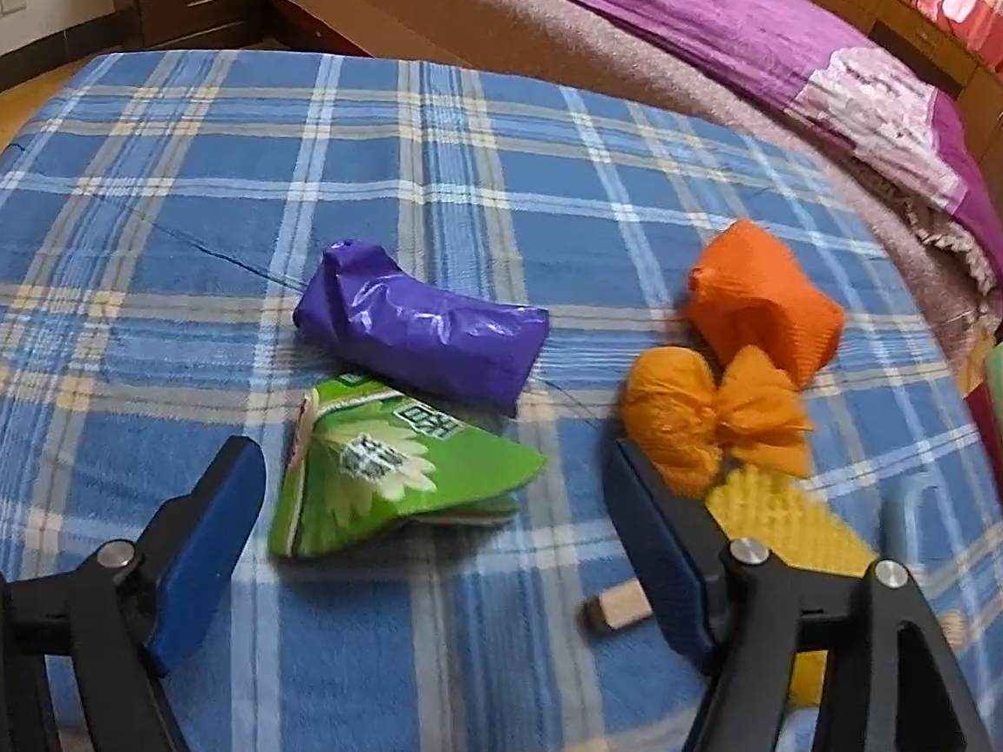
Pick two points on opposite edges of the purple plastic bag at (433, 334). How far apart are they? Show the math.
Real size: about 7.3 cm
Edges: (306, 285), (529, 372)
Apparent size = sqrt((529 - 306)^2 + (372 - 285)^2) = 239 px
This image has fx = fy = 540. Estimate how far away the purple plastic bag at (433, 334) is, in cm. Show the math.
Distance from the camera = focal length * real size / apparent size = 540 * 7.3 / 239 = 16.5 cm
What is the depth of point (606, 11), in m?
0.763
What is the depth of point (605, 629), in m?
0.127
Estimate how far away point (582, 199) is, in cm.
25.2
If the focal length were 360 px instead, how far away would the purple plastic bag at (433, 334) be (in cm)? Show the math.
Distance from the camera = focal length * real size / apparent size = 360 * 7.3 / 239 = 11.0 cm
